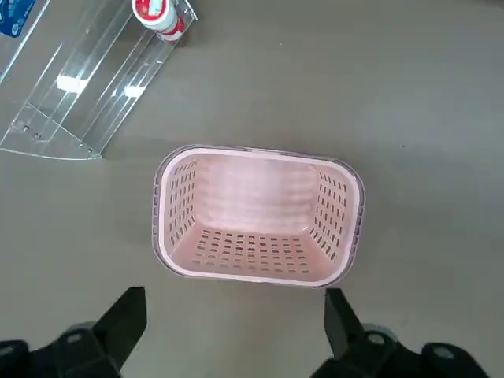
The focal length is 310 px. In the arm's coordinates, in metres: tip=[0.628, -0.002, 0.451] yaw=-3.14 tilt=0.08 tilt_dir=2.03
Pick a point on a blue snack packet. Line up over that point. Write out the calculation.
Blue snack packet: at (12, 21)
Going straight down, the gripper lands at: (245, 174)
Offset right in the image: about -0.257 m
Offset up in the image: about 0.205 m
Image right, in the arm's axes = (cos(yaw), sin(yaw)) = (cos(-3.14), sin(-3.14)) = (-1.000, -0.002)
Image up, in the arm's axes = (-sin(yaw), cos(yaw)) = (0.002, -1.000)
Move = offset right * image right + offset up * image up = -0.257 * (-1.000, -0.002) + 0.205 * (0.002, -1.000) = (0.257, -0.204) m
Goal = tip + move = (0.628, -0.002) + (0.257, -0.204) = (0.885, -0.206) m
Length of the move = sqrt(0.257^2 + (-0.204)^2) = 0.328 m
Lined up to begin with (within 0.02 m)? 0.328 >= 0.02, so no
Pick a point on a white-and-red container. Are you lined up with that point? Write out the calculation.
White-and-red container: at (156, 15)
Going straight down, the gripper lands at: (245, 174)
Offset right in the image: about -0.122 m
Offset up in the image: about 0.244 m
Image right, in the arm's axes = (cos(yaw), sin(yaw)) = (cos(-3.14), sin(-3.14)) = (-1.000, -0.002)
Image up, in the arm's axes = (-sin(yaw), cos(yaw)) = (0.002, -1.000)
Move = offset right * image right + offset up * image up = -0.122 * (-1.000, -0.002) + 0.244 * (0.002, -1.000) = (0.122, -0.244) m
Goal = tip + move = (0.628, -0.002) + (0.122, -0.244) = (0.750, -0.246) m
Length of the move = sqrt(0.122^2 + (-0.244)^2) = 0.273 m
Lined up (within 0.02 m)? 0.273 >= 0.02, so no
